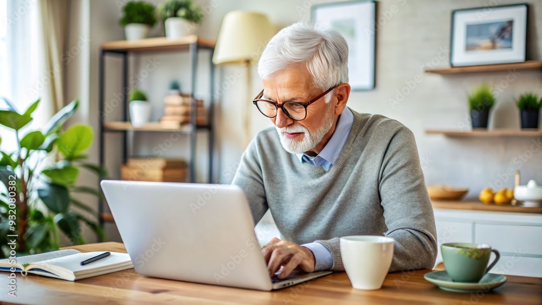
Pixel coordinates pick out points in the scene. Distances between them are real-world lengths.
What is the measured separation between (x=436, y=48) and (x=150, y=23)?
201cm

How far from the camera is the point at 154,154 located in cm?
425

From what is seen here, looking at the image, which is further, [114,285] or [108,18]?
[108,18]

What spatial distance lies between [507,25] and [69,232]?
2778 millimetres

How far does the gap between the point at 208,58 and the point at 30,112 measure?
146 cm

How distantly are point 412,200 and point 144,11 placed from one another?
3.09m

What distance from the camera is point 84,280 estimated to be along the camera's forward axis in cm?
121

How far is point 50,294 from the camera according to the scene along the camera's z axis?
1075 millimetres

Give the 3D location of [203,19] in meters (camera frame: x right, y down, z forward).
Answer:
(-0.50, -0.99, 4.12)

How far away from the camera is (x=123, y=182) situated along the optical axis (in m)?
1.16

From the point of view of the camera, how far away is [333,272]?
1282 millimetres

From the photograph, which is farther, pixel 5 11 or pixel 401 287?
pixel 5 11

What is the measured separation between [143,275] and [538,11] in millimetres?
2832

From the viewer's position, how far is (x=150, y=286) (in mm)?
1141

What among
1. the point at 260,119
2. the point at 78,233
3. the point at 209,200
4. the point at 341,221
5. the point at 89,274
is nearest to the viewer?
the point at 209,200

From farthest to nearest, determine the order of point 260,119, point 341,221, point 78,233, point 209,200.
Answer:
1. point 260,119
2. point 78,233
3. point 341,221
4. point 209,200

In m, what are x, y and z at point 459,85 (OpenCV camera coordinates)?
(1.15, -0.41, 3.38)

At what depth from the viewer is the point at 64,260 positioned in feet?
4.32

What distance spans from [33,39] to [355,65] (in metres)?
2.14

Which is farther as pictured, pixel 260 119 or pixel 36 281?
pixel 260 119

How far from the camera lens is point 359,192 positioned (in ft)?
5.46

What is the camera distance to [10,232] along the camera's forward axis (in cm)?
295

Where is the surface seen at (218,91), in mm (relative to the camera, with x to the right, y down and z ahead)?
(-383, -444, 4039)
